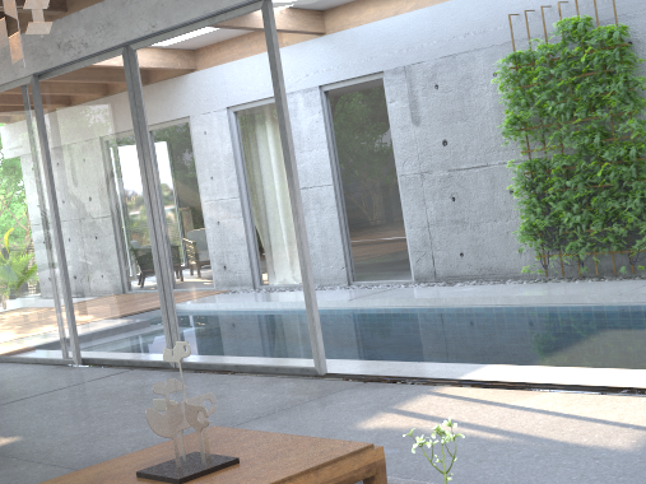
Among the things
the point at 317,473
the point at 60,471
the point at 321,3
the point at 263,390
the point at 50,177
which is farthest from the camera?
the point at 321,3

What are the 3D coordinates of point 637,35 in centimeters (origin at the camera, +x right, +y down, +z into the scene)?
(294, -193, 1051)

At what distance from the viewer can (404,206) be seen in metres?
13.0

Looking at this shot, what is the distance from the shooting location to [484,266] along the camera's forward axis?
12271 millimetres

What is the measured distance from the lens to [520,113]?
1127cm

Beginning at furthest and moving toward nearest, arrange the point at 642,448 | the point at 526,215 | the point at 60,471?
the point at 526,215
the point at 60,471
the point at 642,448

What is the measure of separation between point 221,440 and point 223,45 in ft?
13.7

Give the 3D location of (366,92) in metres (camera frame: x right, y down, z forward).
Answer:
(0.51, -1.77, 13.27)

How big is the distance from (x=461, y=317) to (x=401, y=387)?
10.5 ft

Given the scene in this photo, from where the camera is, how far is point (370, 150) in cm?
1337

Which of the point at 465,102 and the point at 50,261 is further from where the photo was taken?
the point at 465,102

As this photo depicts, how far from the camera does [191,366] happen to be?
934 centimetres

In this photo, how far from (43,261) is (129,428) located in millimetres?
3837

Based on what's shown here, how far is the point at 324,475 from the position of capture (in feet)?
14.2

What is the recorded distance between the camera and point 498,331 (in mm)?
9329

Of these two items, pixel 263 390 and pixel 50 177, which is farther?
pixel 50 177

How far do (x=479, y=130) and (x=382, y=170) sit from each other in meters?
1.60

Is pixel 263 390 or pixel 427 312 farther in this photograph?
pixel 427 312

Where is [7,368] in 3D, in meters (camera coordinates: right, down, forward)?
(-3.09, 1.24, 11.09)

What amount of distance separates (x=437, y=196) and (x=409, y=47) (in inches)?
66.8

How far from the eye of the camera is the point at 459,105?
12.2 meters

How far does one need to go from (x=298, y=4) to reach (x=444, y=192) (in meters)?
2.62

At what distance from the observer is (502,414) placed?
620 centimetres
